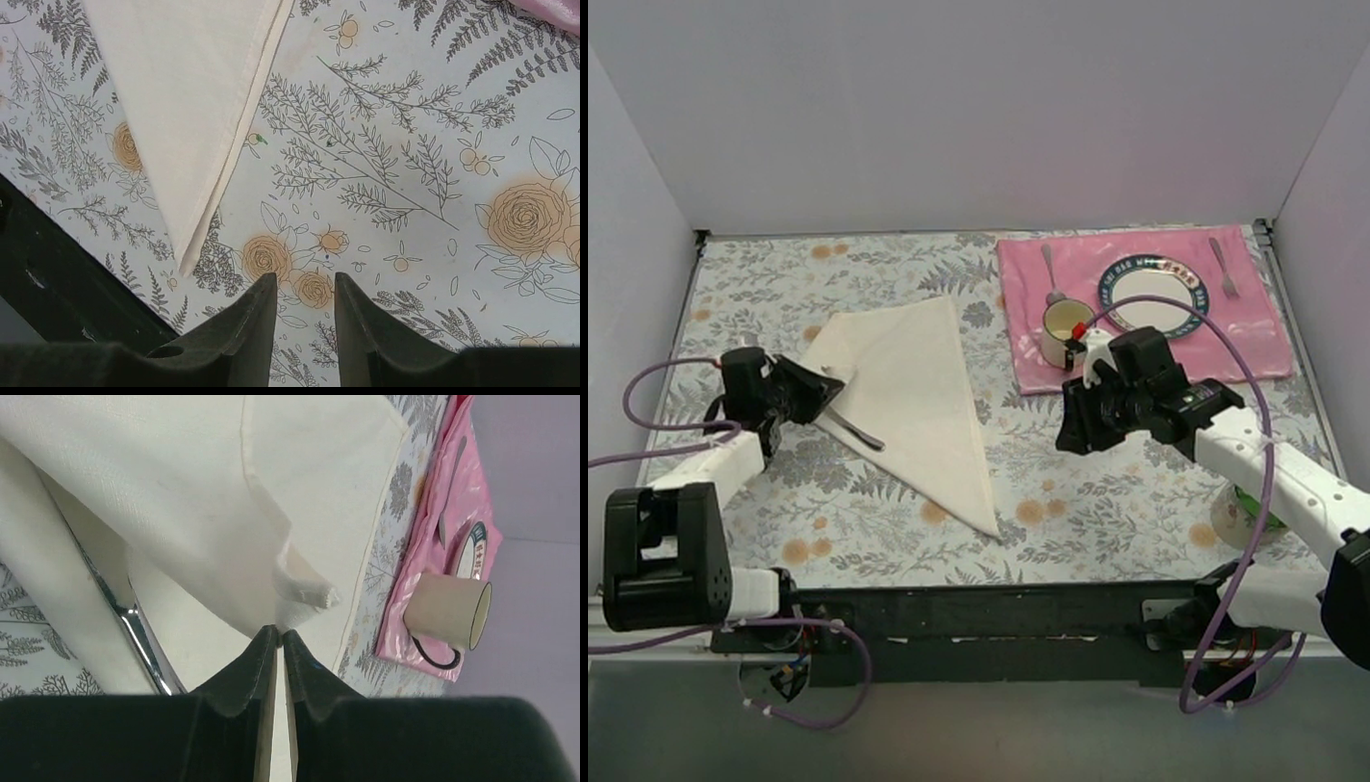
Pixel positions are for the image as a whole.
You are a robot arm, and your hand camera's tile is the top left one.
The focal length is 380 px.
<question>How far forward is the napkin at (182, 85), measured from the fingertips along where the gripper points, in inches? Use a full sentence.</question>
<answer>Along the gripper's pointing direction, the napkin at (182, 85) lies ahead of the fingertips by 7.0 in.</answer>
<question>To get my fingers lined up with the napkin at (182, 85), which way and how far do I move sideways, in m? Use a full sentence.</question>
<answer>Measured left/right from the fingertips, the napkin at (182, 85) sits 0.092 m left.</answer>
